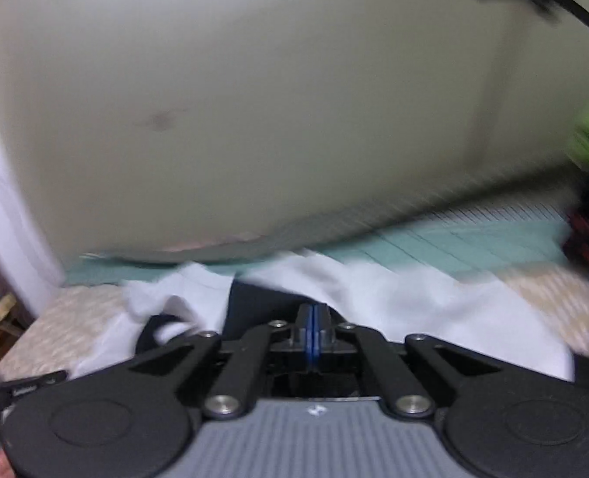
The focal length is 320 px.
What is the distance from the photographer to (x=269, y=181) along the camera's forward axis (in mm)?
405

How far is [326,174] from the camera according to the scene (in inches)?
14.93

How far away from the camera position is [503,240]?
10.33 inches

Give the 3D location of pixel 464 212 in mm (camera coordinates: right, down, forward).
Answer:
(179, -28, 309)

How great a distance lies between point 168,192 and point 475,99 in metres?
0.426

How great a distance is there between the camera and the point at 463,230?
0.964 feet

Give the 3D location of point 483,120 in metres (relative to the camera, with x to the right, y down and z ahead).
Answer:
(0.200, -0.128, 0.287)

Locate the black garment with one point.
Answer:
(262, 304)

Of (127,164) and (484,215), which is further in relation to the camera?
(127,164)

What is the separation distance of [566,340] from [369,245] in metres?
0.220

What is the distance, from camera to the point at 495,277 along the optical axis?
0.771 feet

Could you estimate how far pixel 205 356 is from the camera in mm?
78

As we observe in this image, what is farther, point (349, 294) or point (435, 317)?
point (349, 294)

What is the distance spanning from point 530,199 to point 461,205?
3.30 inches

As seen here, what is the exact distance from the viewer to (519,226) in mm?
264

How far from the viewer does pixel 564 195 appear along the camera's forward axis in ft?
0.857

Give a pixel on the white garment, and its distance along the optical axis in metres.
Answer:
(418, 304), 0.250 metres

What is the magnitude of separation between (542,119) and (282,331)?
1.169 ft

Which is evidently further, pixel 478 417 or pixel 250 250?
pixel 250 250
